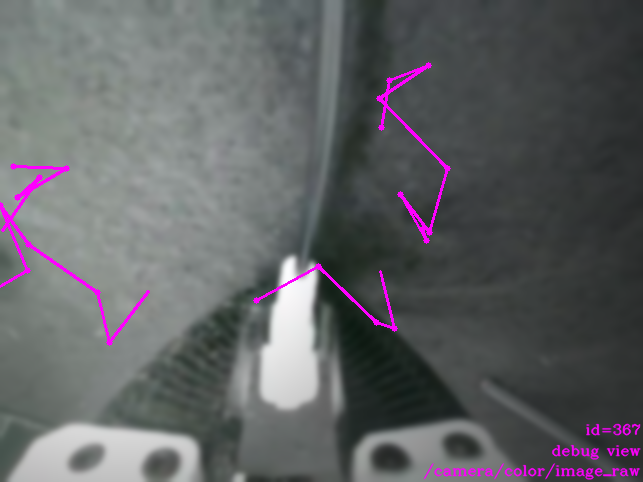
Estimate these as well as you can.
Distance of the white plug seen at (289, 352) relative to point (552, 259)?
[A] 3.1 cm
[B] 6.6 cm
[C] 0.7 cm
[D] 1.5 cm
[B] 6.6 cm

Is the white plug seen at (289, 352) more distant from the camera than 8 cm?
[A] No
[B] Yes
[B] Yes

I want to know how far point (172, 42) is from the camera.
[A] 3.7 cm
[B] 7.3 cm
[B] 7.3 cm

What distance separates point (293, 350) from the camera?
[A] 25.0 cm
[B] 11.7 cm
[B] 11.7 cm

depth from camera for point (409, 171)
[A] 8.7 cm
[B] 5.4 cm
[A] 8.7 cm

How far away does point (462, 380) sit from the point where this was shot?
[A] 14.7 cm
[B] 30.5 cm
[A] 14.7 cm

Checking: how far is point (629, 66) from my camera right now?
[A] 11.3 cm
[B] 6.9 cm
[B] 6.9 cm

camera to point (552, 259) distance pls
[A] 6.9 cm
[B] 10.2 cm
[B] 10.2 cm

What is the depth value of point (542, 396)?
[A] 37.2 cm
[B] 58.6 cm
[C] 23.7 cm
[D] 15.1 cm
[D] 15.1 cm

